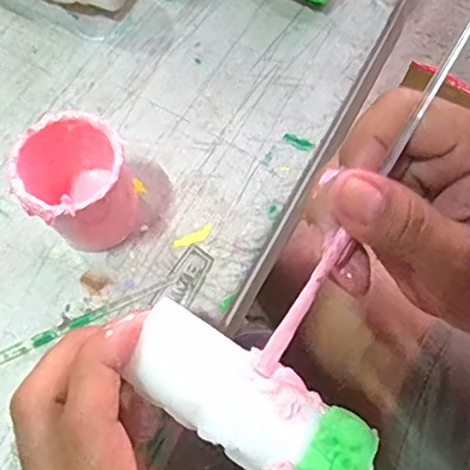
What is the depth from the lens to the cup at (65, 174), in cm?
27.6
